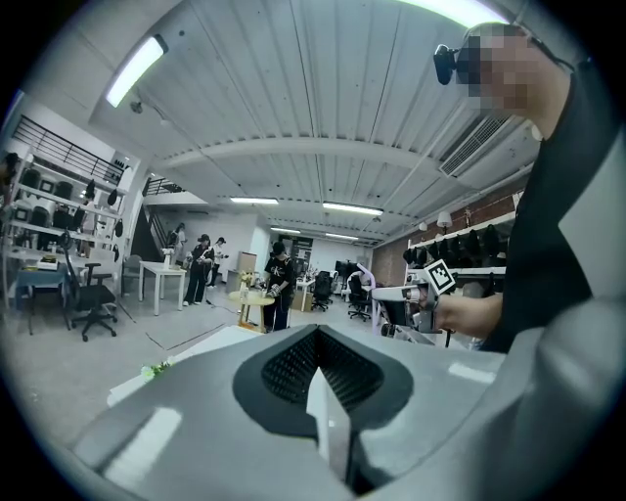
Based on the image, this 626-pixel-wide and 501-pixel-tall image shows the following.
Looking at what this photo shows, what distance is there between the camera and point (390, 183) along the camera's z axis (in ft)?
7.595

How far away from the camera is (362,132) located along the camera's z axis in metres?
1.456

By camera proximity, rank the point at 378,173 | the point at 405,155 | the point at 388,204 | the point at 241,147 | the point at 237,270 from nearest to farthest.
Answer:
the point at 405,155
the point at 241,147
the point at 378,173
the point at 388,204
the point at 237,270

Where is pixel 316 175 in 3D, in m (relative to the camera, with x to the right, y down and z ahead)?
(0.032, -1.420, 2.537)

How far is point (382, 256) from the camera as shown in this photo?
15.838ft

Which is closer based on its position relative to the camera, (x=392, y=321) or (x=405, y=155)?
(x=392, y=321)

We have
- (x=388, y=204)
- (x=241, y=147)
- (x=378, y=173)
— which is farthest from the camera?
(x=388, y=204)

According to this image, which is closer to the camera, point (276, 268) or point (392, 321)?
point (392, 321)

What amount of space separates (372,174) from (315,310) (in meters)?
3.528

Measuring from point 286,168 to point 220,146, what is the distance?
45.94 inches

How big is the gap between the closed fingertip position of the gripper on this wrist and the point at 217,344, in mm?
820

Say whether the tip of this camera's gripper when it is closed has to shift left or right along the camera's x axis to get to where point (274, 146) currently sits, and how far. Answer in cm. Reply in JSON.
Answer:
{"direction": "left", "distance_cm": 55.0}

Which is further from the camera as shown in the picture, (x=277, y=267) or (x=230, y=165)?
(x=230, y=165)

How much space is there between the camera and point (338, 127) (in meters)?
1.459

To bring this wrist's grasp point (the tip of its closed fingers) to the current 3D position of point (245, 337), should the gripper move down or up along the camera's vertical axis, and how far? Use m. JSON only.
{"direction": "down", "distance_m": 0.436}

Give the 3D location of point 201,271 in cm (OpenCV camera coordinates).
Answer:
(-234.6, 39.2, 263.8)

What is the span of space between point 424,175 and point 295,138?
201.6 centimetres

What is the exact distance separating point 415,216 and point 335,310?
3.421 m

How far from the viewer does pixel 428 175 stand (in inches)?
71.85

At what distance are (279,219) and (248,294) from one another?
10.990 ft

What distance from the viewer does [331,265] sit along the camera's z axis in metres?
4.708

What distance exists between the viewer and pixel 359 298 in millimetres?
3970

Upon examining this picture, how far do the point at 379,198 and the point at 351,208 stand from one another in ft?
2.394

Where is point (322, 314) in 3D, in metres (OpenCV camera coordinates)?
(0.200, 1.631, 3.721)

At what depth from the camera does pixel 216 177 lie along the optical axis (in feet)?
9.324

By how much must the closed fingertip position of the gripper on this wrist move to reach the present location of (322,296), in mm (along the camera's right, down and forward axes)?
(201, 1167, 3860)

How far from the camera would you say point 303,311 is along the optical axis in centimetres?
371.6
